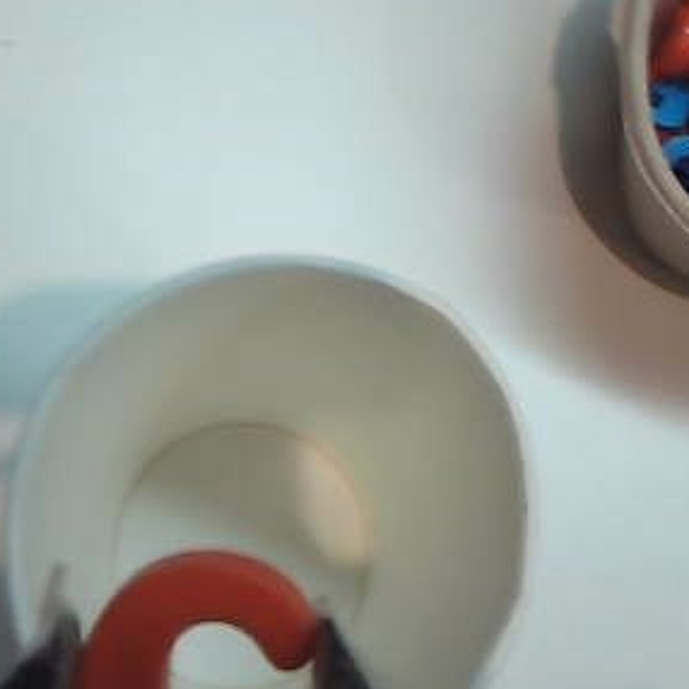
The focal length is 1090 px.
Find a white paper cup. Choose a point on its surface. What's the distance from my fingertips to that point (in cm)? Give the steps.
Where the fingertips would meet: at (188, 632), depth ≈ 9.6 cm
White paper cup: at (295, 415), depth ≈ 22.4 cm
Forward = object depth - fingertip depth = 22.4 - 9.6 = 12.8 cm
Right of the fingertips ≈ 1.0 cm
Down from the fingertips ≈ 0.6 cm
Total distance = √(forward² + right² + down²) = √(12.8² + 1.0² + 0.6²) = 12.9 cm
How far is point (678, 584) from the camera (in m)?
0.236
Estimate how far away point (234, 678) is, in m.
0.214
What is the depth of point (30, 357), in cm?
23.9
